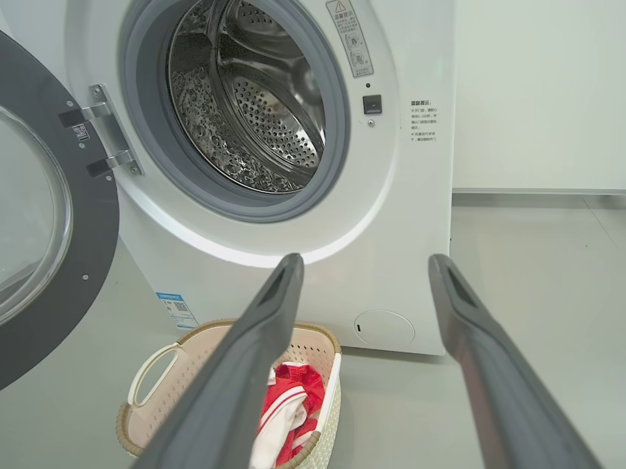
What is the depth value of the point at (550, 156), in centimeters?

It's 82.0 cm away.

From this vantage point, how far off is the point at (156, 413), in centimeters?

45.9 cm.

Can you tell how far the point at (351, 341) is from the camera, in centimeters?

About 57.0 cm.

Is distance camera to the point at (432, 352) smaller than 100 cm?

Yes

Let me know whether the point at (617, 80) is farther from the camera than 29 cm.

Yes

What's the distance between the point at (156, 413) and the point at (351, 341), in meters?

Roughly 0.318 m.

